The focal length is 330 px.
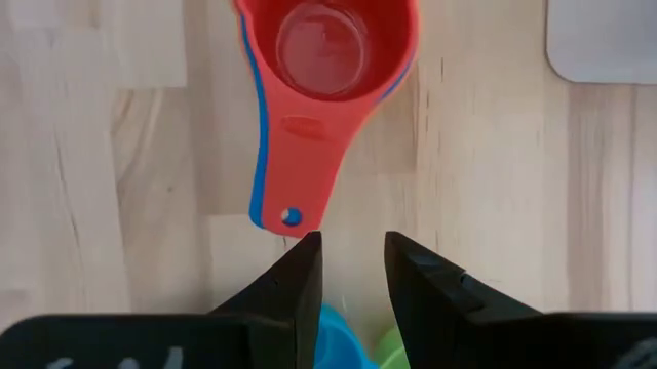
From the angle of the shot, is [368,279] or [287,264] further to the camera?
[368,279]

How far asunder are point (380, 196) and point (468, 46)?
0.367 feet

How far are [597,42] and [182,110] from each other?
0.27 m

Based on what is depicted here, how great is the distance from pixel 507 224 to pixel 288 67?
0.17 metres

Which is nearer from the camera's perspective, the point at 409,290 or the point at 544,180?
the point at 409,290

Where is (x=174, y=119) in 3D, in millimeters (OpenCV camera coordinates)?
(-88, -40, 193)

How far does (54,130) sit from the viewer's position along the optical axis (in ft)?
0.61

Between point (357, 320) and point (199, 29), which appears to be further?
point (357, 320)

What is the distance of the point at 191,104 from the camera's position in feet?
0.64

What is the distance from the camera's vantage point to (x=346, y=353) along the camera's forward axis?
0.19m

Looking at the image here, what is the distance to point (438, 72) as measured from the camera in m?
0.21

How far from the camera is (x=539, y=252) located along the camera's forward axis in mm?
229

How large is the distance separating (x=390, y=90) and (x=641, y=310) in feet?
0.86

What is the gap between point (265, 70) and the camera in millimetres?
134

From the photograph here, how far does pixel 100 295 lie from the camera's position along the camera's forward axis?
7.64 inches

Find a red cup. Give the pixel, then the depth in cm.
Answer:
(323,41), 18.6 cm

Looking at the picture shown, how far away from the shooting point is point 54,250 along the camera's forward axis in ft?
0.62

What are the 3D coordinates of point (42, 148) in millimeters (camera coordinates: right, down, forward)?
(-159, -22, 185)
